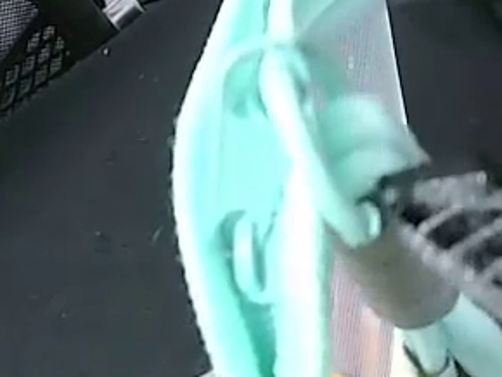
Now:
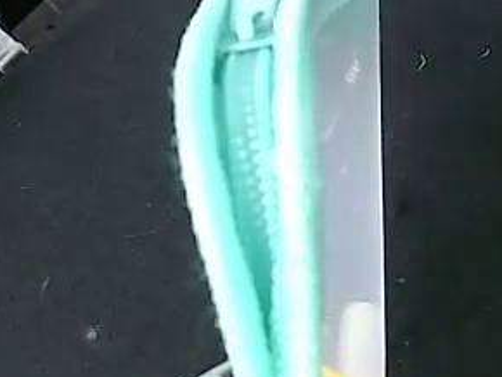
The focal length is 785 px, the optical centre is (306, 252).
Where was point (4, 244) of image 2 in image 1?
[118, 193]
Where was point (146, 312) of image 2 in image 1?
hidden
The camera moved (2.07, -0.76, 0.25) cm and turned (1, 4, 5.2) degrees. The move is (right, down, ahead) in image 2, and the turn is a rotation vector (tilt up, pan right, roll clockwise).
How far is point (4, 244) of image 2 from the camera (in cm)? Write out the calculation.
In image 1: (118, 193)
Lens distortion: small
With the camera's turn undone = (118, 193) rotated by (-1, -4, -5.2) degrees = (55, 226)
Shift in x = 55 - 4 = 51 px
Pixels from centre = 55 - 306 = -251 px
Depth = (focal length × move right - pixels from centre × move ahead) / shift = (785 × 2.07 - (-251) × 0.25) / 51 = (1624.95 - (-62.75)) / 51 = 1687.7 / 51 = 33.1 cm
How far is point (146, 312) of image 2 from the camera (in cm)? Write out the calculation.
In image 1: hidden, so can't triangulate
Estimated depth ≈ 30.7 cm
